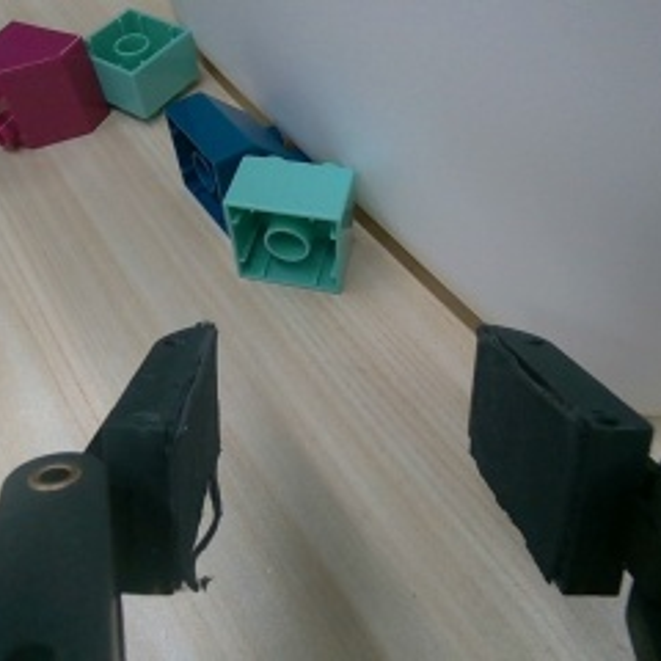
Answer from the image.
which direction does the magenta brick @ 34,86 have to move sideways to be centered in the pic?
Right.
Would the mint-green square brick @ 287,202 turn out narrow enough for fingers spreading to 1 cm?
No.
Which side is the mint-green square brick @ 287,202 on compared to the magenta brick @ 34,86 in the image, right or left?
Right.
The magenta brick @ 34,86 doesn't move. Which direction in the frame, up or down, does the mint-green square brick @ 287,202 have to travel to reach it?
Up.
